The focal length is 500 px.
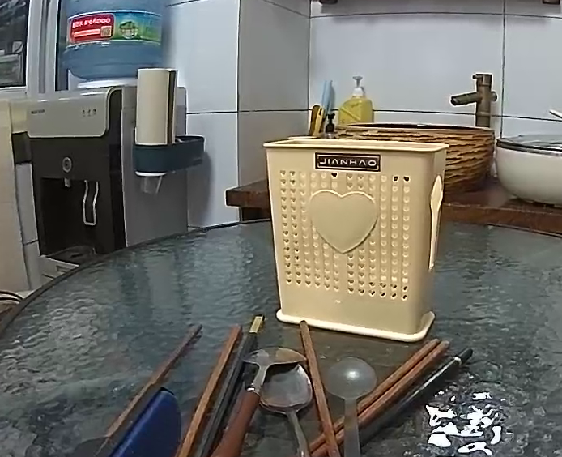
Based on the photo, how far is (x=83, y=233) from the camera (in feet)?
3.88

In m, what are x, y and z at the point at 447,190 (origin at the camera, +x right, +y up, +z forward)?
(0.363, 0.087, 1.052)

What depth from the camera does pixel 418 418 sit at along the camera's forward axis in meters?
0.29

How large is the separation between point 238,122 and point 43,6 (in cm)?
68.4

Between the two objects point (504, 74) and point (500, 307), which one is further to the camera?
point (504, 74)

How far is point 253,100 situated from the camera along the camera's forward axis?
4.168 ft

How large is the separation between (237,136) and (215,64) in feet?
0.64

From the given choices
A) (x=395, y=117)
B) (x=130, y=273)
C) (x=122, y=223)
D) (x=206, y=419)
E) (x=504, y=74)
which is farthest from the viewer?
(x=395, y=117)

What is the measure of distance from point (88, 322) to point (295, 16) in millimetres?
1212

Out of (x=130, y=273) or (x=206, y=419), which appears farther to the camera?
(x=130, y=273)

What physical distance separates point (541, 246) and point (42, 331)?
0.65 m

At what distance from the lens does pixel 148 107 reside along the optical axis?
1.05m

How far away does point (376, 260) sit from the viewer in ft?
1.28

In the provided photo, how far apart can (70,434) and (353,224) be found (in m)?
0.26

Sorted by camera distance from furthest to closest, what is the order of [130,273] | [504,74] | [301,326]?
[504,74] > [130,273] > [301,326]

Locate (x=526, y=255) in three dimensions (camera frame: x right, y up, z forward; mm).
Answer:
(330, -36, 616)

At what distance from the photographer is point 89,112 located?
3.431ft

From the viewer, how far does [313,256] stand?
416 mm

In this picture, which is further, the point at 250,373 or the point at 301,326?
the point at 301,326

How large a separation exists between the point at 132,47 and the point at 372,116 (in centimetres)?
72.0

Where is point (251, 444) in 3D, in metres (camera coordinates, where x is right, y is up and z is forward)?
(-0.021, -0.126, 0.275)

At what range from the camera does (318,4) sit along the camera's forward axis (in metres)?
1.47

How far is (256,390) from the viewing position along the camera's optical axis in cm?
30.4
